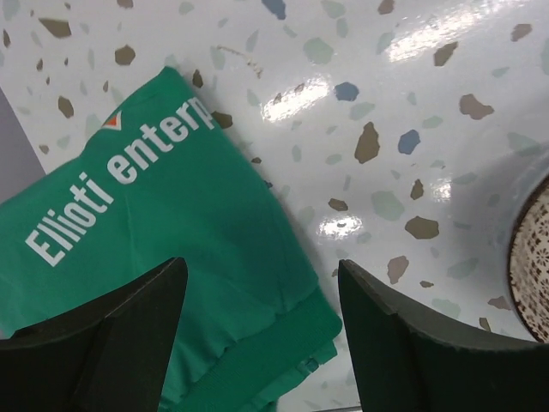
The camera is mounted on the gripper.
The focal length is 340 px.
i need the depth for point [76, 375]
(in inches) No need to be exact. Its depth is about 3 inches.
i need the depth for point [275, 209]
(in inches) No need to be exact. Its depth is about 9 inches.
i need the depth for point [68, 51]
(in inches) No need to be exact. Its depth is about 11 inches.
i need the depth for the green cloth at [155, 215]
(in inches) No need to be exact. Its depth is about 8 inches.
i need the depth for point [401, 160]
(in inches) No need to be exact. Its depth is about 9 inches.
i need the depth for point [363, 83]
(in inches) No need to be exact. Its depth is about 8 inches.
